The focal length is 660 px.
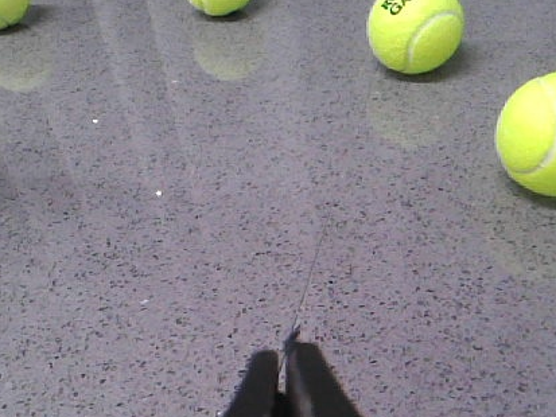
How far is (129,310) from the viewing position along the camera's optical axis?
1.064 feet

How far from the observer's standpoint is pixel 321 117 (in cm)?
44.9

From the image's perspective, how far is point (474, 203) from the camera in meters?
0.359

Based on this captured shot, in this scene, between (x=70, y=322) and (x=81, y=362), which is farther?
(x=70, y=322)

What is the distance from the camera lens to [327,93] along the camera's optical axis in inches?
18.72

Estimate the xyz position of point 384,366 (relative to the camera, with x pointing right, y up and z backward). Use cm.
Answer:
(4.5, -6.8, -28.1)

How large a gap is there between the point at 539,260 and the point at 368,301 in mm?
87

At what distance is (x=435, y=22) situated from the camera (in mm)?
441

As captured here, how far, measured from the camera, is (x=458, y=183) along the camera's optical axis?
375mm

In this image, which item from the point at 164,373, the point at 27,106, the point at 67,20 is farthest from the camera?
the point at 67,20

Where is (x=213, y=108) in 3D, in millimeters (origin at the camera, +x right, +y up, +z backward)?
(-47, 72, -477)

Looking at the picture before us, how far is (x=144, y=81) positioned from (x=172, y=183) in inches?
5.93

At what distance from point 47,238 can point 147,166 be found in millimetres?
81

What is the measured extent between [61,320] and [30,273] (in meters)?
0.045

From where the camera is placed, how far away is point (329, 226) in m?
0.358

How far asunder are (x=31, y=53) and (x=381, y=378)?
462 millimetres

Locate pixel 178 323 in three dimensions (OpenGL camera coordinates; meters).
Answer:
(-0.047, -0.055, -0.313)

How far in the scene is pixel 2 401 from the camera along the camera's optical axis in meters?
0.289

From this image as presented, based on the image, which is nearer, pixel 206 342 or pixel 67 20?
pixel 206 342

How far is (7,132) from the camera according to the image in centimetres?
48.4

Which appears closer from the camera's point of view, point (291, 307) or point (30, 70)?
point (291, 307)

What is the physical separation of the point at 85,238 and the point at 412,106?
0.229m

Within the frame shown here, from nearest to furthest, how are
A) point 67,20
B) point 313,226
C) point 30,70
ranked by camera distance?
point 313,226 → point 30,70 → point 67,20
